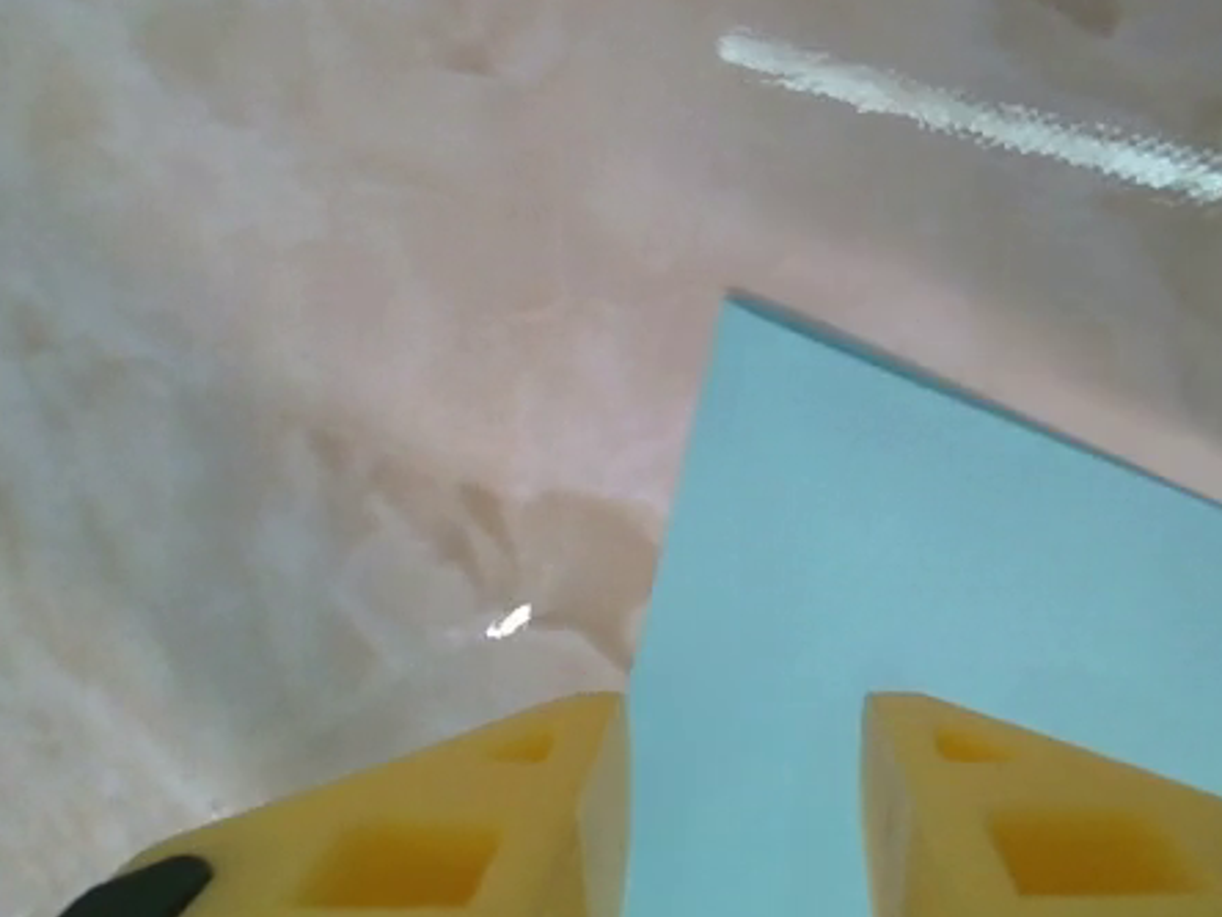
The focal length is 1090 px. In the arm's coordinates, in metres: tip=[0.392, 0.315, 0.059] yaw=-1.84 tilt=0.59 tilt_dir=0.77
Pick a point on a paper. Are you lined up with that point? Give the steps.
Paper: at (879, 535)
Where the gripper would land: (938, 563)
Offset right in the image ≈ -0.007 m
Offset up in the image ≈ 0.002 m
Image right, in the arm's axes = (cos(yaw), sin(yaw)) = (cos(-1.84), sin(-1.84)) = (-0.266, -0.964)
Image up, in the arm's axes = (-sin(yaw), cos(yaw)) = (0.964, -0.266)
Move = offset right × image right + offset up × image up = -0.007 × (-0.266, -0.964) + 0.002 × (0.964, -0.266) = (0.004, 0.006) m
Goal = tip + move = (0.392, 0.315) + (0.004, 0.006) = (0.396, 0.321) m
Length of the move = √(0.004² + 0.006²) = 0.007 m
Lined up (within 0.02 m)? 0.007 < 0.02, so yes
